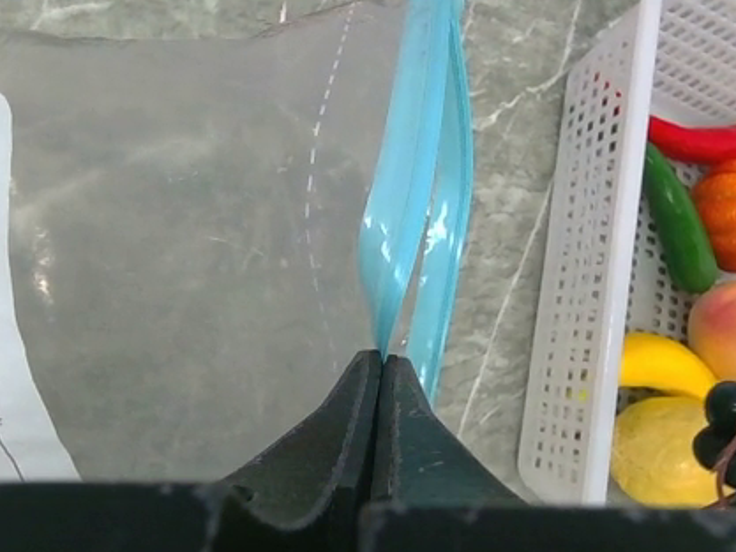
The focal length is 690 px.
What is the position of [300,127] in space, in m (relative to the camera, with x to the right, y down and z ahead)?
(-0.035, -0.078, 0.371)

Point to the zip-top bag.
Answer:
(170, 214)

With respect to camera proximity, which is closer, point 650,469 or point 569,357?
point 569,357

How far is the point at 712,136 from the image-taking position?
0.474 m

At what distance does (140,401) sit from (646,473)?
29.6 centimetres

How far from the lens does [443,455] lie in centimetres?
9.0

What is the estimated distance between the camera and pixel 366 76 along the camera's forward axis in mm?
385

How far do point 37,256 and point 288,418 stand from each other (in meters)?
0.141

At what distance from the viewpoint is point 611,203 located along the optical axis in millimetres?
342

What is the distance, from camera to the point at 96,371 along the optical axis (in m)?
0.322

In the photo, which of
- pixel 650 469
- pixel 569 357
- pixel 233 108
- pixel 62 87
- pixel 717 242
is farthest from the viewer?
pixel 717 242

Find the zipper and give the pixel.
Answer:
(428, 179)

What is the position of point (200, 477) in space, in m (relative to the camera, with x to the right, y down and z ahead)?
(-0.081, 0.098, 0.340)

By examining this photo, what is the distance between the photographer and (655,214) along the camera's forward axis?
47.0cm

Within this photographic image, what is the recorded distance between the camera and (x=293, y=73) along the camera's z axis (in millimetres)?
371

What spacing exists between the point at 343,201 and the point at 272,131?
5.2 centimetres

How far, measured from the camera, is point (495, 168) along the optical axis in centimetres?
42.9

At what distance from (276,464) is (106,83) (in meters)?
0.289

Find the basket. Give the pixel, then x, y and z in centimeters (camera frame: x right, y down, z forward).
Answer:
(611,214), at (12.2, -3.1, 33.9)
